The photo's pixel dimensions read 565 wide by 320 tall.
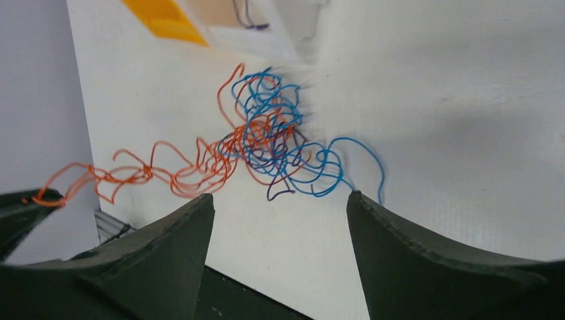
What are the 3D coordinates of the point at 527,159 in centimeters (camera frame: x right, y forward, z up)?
(16.0, 17.9, 0.1)

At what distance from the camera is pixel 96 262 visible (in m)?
0.064

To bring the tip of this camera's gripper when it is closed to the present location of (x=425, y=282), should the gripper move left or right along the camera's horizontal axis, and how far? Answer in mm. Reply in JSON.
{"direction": "right", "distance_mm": 37}

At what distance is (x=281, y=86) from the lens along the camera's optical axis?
0.299 metres

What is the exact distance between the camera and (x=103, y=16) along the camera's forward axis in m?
0.552

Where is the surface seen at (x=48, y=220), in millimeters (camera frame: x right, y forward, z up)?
(-580, 723, -152)

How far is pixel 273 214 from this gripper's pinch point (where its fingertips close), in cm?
19.3

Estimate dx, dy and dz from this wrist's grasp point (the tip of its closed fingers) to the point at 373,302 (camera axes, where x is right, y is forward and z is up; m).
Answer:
(0.038, -0.041, -0.037)

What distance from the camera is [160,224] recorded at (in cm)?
10.0

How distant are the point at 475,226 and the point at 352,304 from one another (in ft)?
0.471

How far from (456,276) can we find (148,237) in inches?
3.21

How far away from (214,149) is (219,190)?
58mm

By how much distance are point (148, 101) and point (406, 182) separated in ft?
1.413

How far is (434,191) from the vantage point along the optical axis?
8.62 inches

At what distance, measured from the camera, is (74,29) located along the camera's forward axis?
26.19 inches

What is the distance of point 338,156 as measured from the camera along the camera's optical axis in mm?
269

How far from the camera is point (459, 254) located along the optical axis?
0.066 meters

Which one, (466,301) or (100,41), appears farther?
(100,41)

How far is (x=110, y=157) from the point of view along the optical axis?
64.5 centimetres

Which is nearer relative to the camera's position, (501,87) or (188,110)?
(501,87)

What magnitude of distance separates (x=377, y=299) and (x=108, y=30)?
0.646 m

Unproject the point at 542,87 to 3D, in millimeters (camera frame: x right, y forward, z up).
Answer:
(160, 170, 44)

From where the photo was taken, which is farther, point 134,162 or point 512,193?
point 134,162

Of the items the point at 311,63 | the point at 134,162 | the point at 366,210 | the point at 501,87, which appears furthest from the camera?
the point at 134,162

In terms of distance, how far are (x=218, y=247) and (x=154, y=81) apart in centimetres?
28.3

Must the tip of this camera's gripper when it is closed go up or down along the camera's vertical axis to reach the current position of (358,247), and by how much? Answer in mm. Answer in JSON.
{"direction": "down", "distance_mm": 22}

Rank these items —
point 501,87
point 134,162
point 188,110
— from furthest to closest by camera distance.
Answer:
point 134,162
point 188,110
point 501,87
